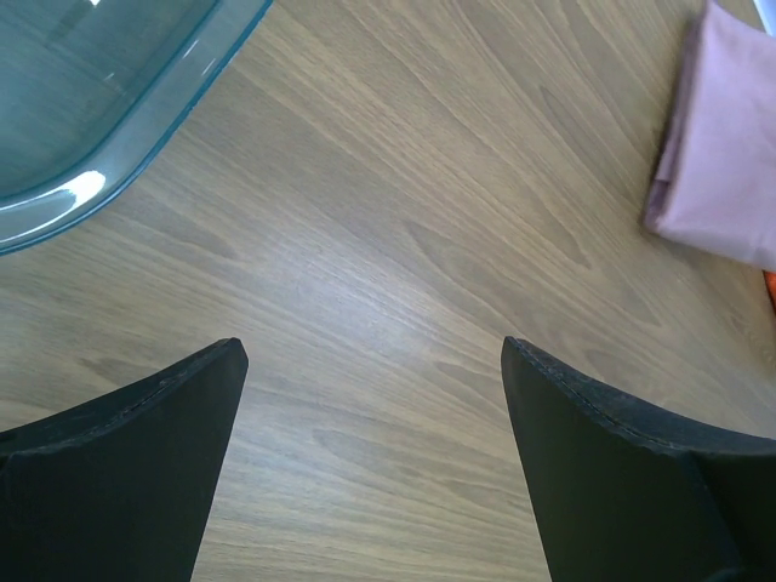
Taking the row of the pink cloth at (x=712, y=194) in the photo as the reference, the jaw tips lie below it.
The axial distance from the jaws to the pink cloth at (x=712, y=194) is 26 centimetres.
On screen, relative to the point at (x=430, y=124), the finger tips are lower.
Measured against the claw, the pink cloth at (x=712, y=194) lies right.
